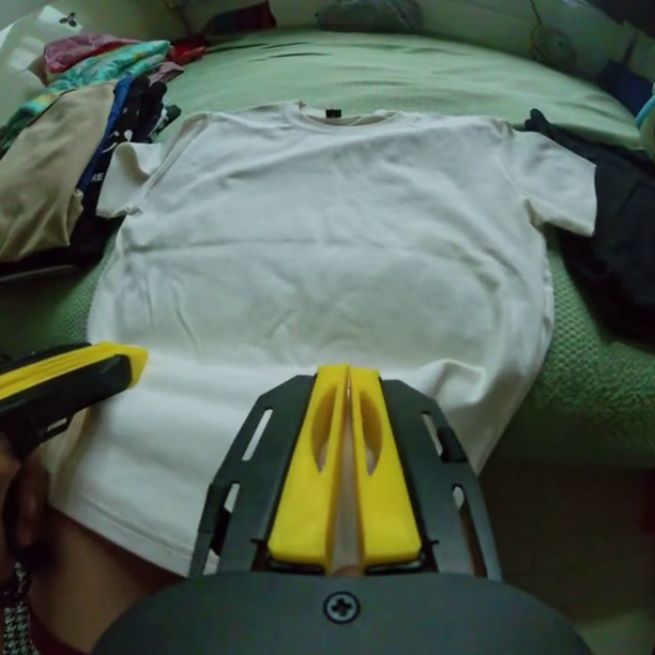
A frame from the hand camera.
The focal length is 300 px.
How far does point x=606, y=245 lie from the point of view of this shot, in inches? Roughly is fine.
9
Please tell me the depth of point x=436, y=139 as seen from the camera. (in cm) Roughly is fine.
36
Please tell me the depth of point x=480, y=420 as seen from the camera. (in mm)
207
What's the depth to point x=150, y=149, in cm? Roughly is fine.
41
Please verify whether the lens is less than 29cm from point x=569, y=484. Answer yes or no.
no
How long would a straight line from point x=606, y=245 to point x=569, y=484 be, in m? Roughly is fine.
0.73
